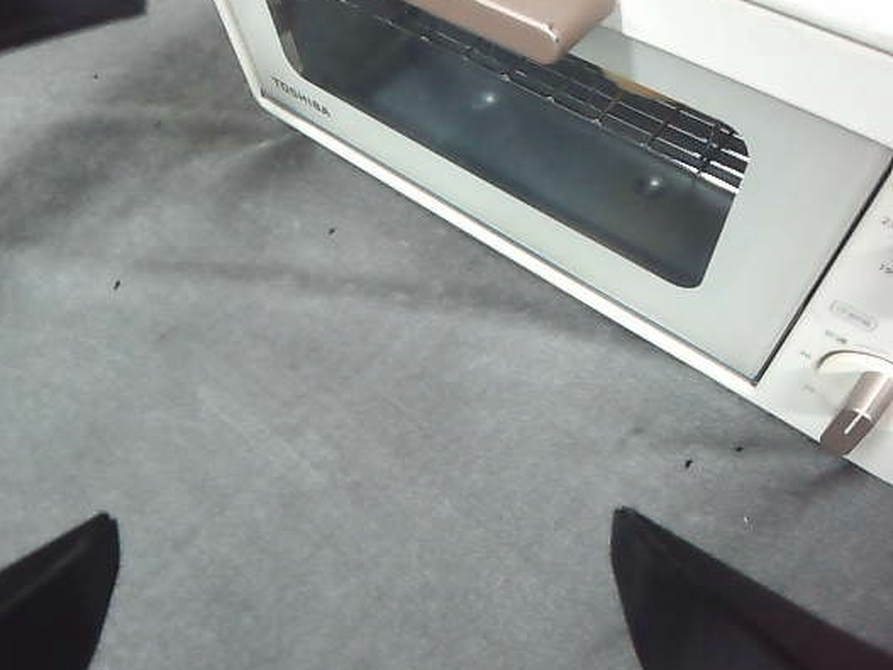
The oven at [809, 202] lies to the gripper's right.
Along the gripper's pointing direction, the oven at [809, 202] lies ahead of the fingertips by 11.6 centimetres.
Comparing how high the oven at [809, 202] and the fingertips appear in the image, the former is higher.
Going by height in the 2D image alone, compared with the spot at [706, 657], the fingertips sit higher.
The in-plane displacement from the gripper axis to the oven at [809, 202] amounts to 12.7 centimetres to the right and 3.2 centimetres up.
